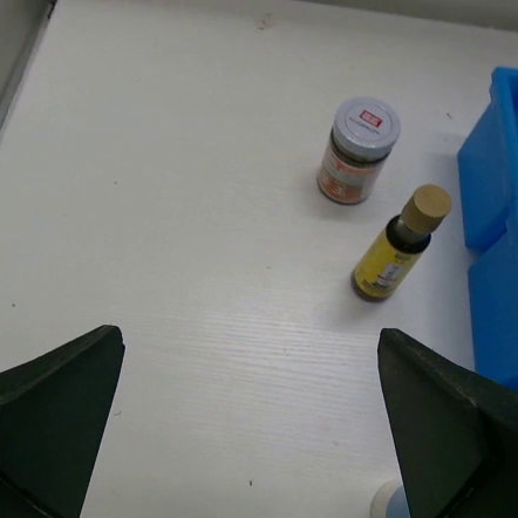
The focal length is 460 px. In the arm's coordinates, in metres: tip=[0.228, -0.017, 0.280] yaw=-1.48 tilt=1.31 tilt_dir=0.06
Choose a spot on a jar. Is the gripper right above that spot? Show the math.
Jar: pixel (365, 131)
Going straight down, the gripper lands at: (225, 434)
Offset right in the picture ≈ 0.114 m
Offset up in the picture ≈ 0.251 m
Picture right, in the arm's axes = (cos(yaw), sin(yaw)) = (cos(-1.48), sin(-1.48)) = (0.091, -0.996)
Picture up, in the arm's axes = (-sin(yaw), cos(yaw)) = (0.996, 0.091)
Move = offset right × picture right + offset up × picture up = 0.114 × (0.091, -0.996) + 0.251 × (0.996, 0.091) = (0.260, -0.091) m
New position = tip + move = (0.228, -0.017) + (0.260, -0.091) = (0.488, -0.108) m
Distance to move = √(0.260² + (-0.091)²) = 0.275 m
Lined up (within 0.02 m)? 0.275 ≥ 0.02, so no
